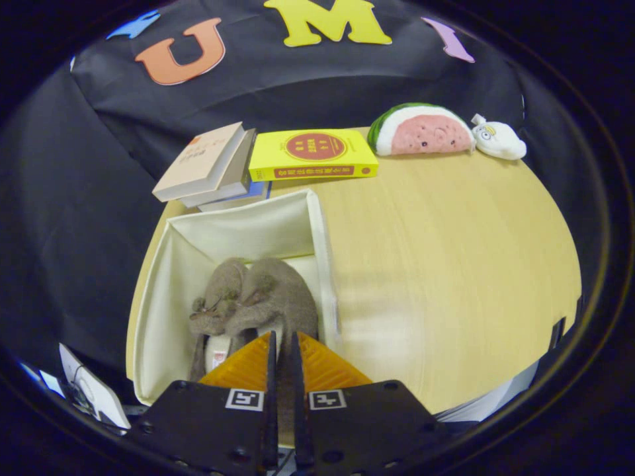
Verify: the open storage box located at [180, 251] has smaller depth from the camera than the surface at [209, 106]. Yes
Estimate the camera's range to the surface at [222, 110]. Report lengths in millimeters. 544 millimeters
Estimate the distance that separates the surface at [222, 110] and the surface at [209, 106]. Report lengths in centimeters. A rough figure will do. 5 centimeters
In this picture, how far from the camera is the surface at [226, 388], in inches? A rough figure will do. 2 inches
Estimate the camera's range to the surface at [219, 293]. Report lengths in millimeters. 246 millimeters
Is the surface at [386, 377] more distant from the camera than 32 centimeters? No
